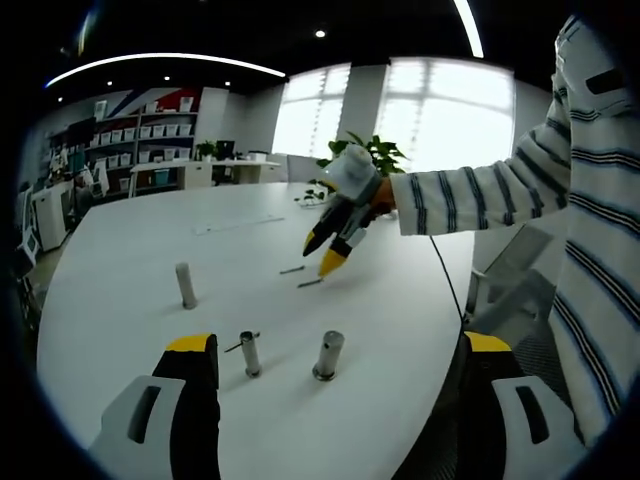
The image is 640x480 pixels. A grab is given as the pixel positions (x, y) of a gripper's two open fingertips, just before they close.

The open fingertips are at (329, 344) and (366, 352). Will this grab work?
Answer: No

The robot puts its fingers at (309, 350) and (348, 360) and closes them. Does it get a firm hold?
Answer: Yes

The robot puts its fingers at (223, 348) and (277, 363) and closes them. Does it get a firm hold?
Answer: Yes

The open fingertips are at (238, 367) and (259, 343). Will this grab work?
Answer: Yes

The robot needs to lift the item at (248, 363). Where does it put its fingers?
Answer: [[232, 356], [268, 353]]

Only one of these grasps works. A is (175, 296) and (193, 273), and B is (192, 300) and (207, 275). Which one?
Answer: A

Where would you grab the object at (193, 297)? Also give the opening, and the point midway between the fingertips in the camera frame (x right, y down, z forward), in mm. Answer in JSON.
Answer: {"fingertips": [[172, 287], [199, 282]], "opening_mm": 42, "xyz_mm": [-205, 56, 235]}

